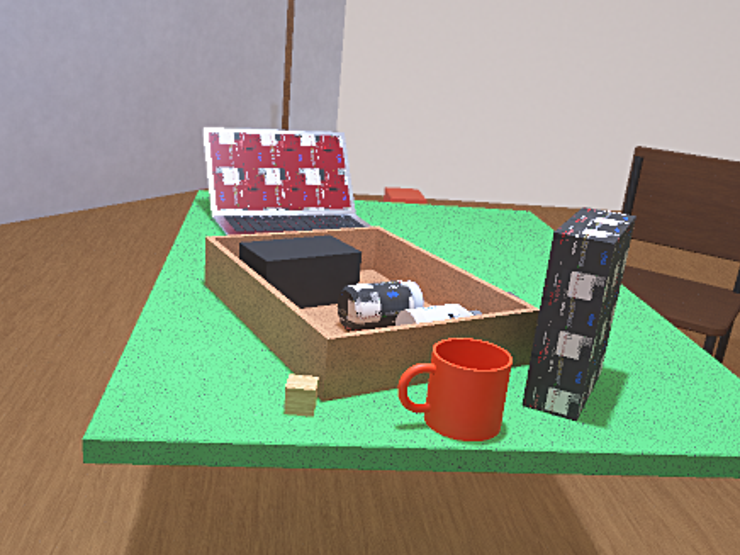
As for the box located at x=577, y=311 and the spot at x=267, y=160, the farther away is the spot at x=267, y=160.
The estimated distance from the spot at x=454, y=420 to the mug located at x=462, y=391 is 0.034 metres.
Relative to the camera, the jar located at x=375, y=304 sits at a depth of 0.992 metres.
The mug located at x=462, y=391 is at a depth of 0.760 metres.
